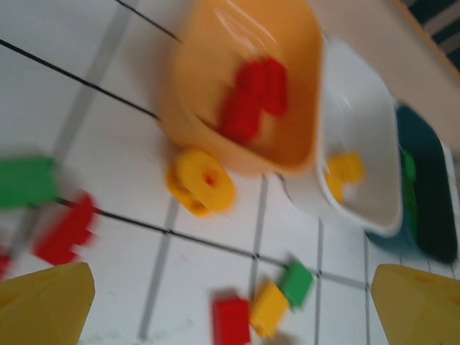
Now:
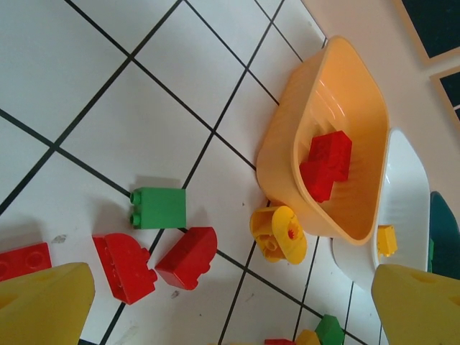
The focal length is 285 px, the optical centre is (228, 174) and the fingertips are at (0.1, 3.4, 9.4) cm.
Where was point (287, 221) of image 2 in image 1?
[201, 166]
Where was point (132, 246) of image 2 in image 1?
out of view
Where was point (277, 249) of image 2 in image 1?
[197, 201]
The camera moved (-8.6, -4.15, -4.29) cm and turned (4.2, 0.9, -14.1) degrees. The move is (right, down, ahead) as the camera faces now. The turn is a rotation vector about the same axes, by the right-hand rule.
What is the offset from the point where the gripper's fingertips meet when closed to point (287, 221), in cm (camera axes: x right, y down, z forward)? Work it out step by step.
Same point in image 1: (201, 166)
Lens distortion: small
With the camera's turn undone = (201, 166) rotated by (-4.2, -0.9, 14.1) degrees = (197, 180)
Disparity in x = 197 − 287 = -90 px
Pixels from centre = 197 − 228 = -31 px
Depth = (focal length × move right − pixels from centre × move ahead) ÷ disparity = (285 × (-8.6) − (-31) × (-4.29)) ÷ (-90) = (-2451 − 132.99) ÷ (-90) = -2583.99 ÷ (-90) = 28.7 cm
Right of the camera = (x − centre x) × depth ÷ focal length = (287 − 228) × 28.7 ÷ 285 = 5.9 cm
Down from the camera = (y − centre y) × depth ÷ focal length = (221 − 174) × 28.7 ÷ 285 = 4.7 cm
Offset = (right, down, depth) − fingertips = (5.9, 4.7, 28.7) − (0.1, 3.4, 9.4) = (5.8, 1.3, 19.3) cm
Would closing now pinch that exact spot? no
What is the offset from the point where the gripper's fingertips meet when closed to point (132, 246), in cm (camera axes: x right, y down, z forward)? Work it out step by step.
Same point in image 1: out of view, so can't triangulate
Estimated depth ≈ 18.6 cm
Right of the camera = (x − centre x) × depth ÷ focal length = (132 − 228) × 18.6 ÷ 285 = -6.3 cm
Down from the camera = (y − centre y) × depth ÷ focal length = (246 − 174) × 18.6 ÷ 285 = 4.7 cm
Offset = (right, down, depth) − fingertips = (-6.3, 4.7, 18.6) − (0.1, 3.4, 9.4) = (-6.4, 1.3, 9.2) cm
Would closing now pinch that exact spot? no
